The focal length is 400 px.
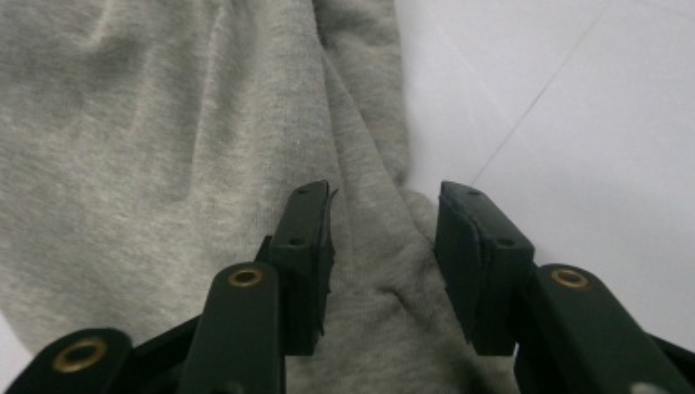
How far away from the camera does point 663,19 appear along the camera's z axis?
156 millimetres

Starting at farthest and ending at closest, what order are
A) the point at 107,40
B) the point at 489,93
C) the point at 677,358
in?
the point at 107,40
the point at 489,93
the point at 677,358

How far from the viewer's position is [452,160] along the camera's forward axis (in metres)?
0.142

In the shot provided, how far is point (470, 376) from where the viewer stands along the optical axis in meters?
0.090

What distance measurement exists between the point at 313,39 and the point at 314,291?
0.108 meters

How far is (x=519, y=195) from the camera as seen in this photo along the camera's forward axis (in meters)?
0.132

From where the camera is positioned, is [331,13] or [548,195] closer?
[548,195]

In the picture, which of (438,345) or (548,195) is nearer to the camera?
(438,345)

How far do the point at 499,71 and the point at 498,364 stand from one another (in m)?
0.113

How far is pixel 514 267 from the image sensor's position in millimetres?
73

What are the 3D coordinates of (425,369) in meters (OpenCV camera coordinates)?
(0.018, 0.041, 0.092)

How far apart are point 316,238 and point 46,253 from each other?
0.105 m

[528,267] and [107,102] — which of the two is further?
[107,102]

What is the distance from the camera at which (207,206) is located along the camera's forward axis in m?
0.129

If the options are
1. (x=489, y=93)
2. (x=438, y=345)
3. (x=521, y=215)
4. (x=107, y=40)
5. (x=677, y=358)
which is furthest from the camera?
(x=107, y=40)

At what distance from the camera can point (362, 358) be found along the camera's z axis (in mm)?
95

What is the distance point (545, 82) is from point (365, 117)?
7.1cm

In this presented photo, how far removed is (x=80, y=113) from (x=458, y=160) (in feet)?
0.513

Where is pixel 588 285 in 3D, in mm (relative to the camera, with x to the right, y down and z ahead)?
(42, 15, 67)

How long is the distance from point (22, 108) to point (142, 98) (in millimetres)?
52

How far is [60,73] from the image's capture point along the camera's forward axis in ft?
0.565

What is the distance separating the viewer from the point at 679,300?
111 millimetres

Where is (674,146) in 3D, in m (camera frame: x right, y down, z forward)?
(0.111, -0.017, 0.132)
